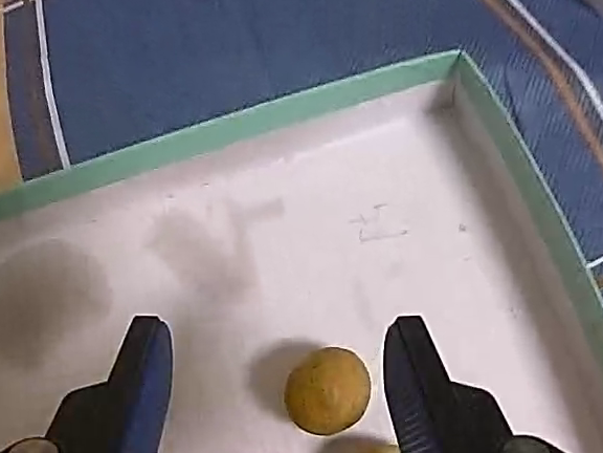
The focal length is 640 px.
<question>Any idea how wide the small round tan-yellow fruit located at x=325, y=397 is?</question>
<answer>2.6 cm</answer>
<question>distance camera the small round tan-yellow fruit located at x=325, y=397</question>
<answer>17.3 cm</answer>
